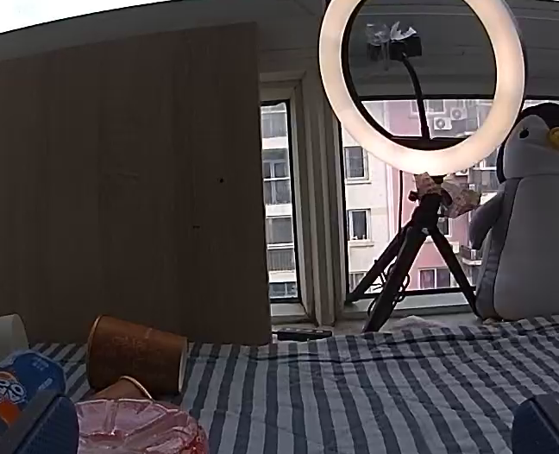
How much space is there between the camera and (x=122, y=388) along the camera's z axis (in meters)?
0.318

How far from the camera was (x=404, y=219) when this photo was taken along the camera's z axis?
656 millimetres

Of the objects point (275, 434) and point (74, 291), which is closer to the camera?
point (275, 434)

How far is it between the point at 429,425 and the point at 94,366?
0.289 meters

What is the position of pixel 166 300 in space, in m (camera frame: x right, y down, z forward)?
(-0.139, 0.091, 0.644)

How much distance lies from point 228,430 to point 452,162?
372mm

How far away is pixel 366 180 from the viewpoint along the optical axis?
0.735m

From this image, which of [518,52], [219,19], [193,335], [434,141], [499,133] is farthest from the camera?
[219,19]

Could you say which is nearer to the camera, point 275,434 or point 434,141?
point 275,434

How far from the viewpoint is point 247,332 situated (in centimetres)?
63.4

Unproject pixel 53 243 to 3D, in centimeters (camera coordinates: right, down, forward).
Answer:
(-29.9, 2.1, 65.8)

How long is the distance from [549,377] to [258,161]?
409 mm

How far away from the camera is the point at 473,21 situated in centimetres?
64.6

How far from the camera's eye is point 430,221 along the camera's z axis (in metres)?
0.624

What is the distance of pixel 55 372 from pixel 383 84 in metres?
0.499

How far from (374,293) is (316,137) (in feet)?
0.755

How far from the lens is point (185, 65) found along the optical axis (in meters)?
0.656

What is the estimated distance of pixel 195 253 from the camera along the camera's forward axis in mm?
644

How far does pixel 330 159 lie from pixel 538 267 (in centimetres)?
30.7

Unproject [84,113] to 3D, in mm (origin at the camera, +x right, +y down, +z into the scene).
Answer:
(-258, -151, 663)

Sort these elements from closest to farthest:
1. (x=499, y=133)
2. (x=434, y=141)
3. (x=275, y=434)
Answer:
(x=275, y=434) < (x=499, y=133) < (x=434, y=141)

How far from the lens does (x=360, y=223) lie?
742 mm
